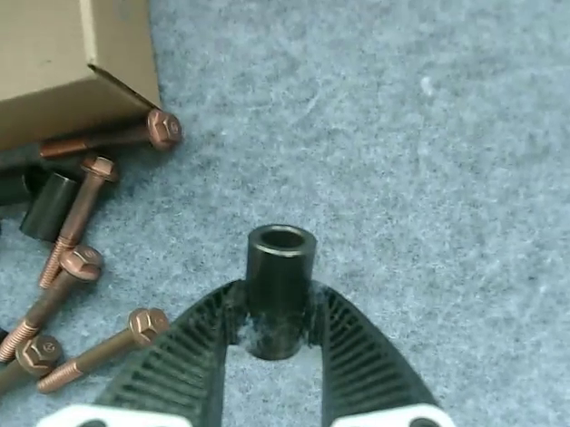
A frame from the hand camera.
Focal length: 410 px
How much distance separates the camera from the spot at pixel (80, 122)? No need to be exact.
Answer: ~0.20 metres
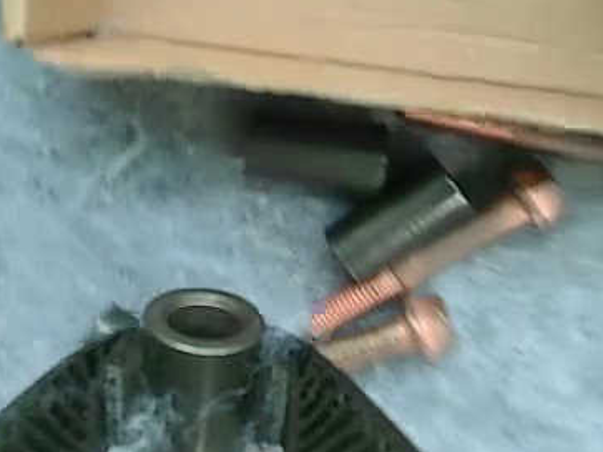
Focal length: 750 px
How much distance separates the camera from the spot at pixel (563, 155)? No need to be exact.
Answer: ~0.20 metres
